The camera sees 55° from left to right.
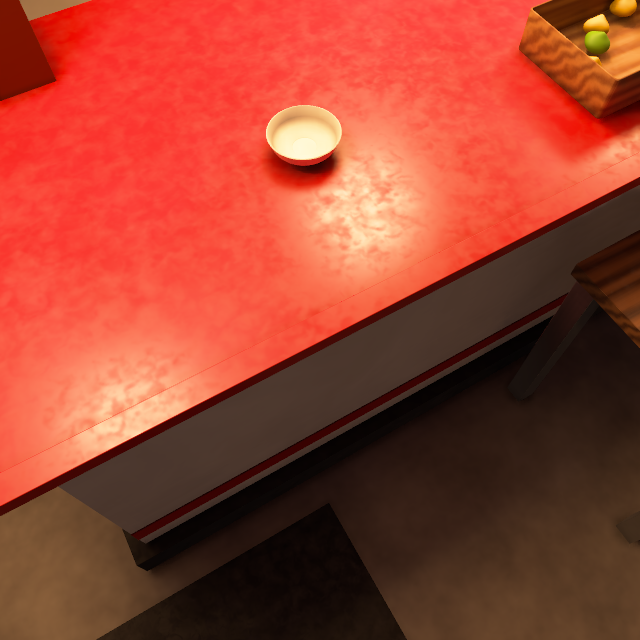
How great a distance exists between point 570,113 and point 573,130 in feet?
0.196

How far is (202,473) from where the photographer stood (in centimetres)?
175.6

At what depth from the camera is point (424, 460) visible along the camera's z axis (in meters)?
2.253

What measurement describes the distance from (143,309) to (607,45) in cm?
136.4

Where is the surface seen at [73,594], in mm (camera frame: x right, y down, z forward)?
(-824, 918, 2045)

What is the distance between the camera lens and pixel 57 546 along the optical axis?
212.0 centimetres

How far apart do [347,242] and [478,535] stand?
1.290m

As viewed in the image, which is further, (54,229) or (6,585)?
(6,585)

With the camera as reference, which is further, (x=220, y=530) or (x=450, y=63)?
(x=220, y=530)

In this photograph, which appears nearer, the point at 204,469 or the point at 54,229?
the point at 54,229

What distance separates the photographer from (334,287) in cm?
130.2

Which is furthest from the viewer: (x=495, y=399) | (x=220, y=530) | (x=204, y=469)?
(x=495, y=399)

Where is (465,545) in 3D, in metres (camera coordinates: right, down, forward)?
(0.501, 0.776, 2.106)

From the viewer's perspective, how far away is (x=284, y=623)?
78.35 inches

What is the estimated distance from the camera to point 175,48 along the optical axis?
1.690 meters

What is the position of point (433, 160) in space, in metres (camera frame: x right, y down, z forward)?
(0.274, -0.385, 1.476)

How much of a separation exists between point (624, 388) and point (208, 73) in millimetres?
1902

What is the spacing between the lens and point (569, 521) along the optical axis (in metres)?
2.141

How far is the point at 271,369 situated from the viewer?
47.26 inches

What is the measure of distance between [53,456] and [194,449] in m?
0.510

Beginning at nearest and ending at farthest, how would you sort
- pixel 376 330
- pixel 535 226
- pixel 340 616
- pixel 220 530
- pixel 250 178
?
pixel 535 226 → pixel 250 178 → pixel 376 330 → pixel 340 616 → pixel 220 530

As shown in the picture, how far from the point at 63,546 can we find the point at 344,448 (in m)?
1.031

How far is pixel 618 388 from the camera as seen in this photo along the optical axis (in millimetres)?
2383
